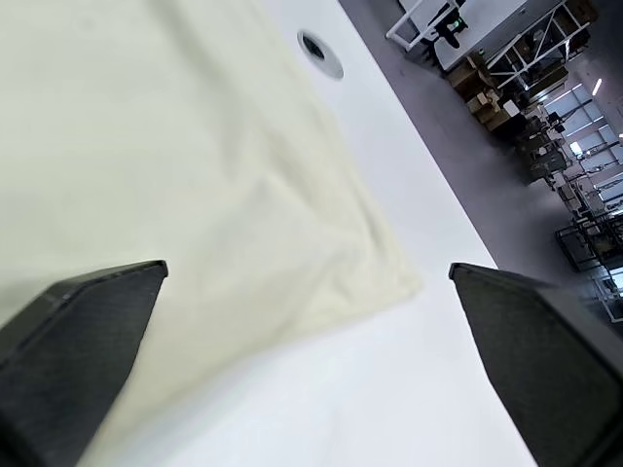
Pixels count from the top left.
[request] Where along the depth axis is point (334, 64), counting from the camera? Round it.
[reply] Roughly 12 inches.
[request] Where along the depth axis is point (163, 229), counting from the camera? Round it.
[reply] Roughly 5 inches.
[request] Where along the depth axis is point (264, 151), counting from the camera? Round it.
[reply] Roughly 7 inches.
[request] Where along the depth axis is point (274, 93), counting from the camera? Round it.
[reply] Roughly 8 inches.
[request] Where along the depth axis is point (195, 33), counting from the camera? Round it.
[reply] Roughly 7 inches.
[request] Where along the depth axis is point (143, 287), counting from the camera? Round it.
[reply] Roughly 3 inches.
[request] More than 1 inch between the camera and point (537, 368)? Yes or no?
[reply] yes
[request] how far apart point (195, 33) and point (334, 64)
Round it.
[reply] Best guess: 7 inches.
